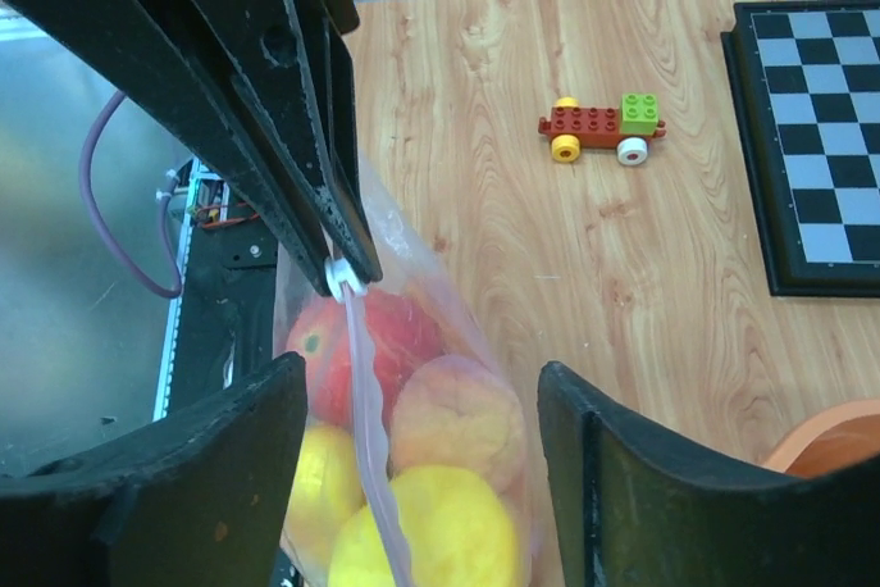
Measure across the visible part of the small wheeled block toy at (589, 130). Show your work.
Actual size ≈ 12.0 cm
Edges: (538, 130), (665, 130)
Size in the image = 665 − 538 = 127 px
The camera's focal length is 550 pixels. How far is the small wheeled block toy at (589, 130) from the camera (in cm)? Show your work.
Depth = focal length × actual size ÷ size in the image = 550 × 12.0 ÷ 127 = 52.0 cm
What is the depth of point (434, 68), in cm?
60.9
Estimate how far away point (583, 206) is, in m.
0.524
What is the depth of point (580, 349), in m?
0.469
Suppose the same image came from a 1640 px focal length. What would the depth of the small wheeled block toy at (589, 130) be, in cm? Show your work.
Depth = focal length × actual size ÷ size in the image = 1640 × 12.0 ÷ 127 = 155.0 cm
